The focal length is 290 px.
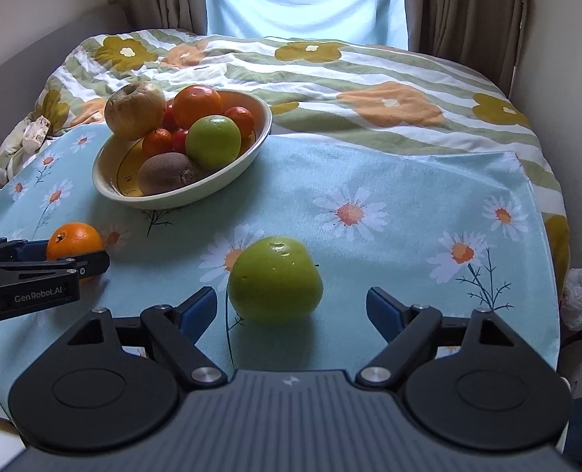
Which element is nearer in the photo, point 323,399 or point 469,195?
point 323,399

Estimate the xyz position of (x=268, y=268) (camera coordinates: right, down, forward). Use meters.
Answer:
(-0.012, 0.017, 0.147)

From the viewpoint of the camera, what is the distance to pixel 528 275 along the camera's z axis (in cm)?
17.6

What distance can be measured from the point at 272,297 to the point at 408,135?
22.72 inches

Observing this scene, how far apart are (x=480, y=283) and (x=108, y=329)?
22.8 centimetres

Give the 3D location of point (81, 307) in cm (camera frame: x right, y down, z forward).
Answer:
(-17.6, 6.2, 19.1)

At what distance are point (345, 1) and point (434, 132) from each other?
3.411 ft

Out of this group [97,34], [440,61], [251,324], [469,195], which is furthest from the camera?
[97,34]

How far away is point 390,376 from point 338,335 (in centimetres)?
12.0

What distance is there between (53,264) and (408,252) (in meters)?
0.251

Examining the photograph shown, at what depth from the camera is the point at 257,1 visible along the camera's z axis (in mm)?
1162

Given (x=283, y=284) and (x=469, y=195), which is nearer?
(x=283, y=284)

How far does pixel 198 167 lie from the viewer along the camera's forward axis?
240mm

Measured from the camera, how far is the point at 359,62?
2.744ft

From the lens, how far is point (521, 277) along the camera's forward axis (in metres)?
0.178

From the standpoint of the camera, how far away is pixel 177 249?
22.1 cm

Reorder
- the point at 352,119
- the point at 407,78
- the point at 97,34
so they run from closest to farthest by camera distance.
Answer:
the point at 352,119
the point at 407,78
the point at 97,34

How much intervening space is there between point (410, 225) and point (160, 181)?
21.0 cm

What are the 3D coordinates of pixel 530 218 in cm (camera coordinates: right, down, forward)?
(22.8, -1.4, 20.4)

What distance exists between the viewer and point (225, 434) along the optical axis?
1.62 inches

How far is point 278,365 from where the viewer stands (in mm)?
164

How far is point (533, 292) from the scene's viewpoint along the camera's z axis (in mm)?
165

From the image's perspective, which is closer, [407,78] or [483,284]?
[483,284]
